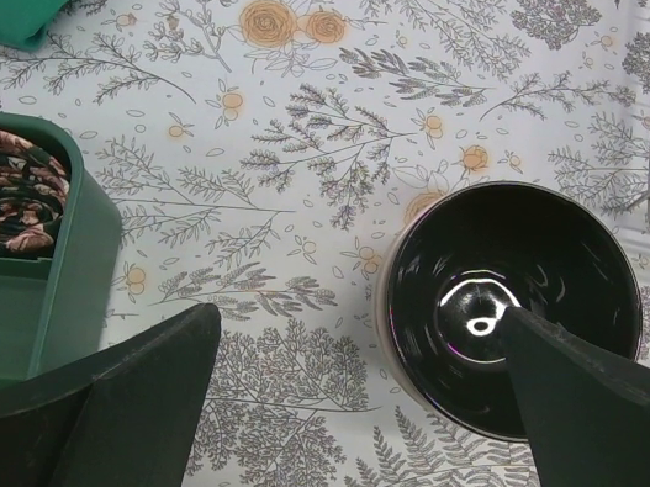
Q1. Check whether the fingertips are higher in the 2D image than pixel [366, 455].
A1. yes

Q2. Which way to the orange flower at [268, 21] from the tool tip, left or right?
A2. left

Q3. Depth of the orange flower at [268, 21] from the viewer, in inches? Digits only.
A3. 13.4

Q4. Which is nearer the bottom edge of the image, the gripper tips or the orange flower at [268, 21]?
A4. the gripper tips

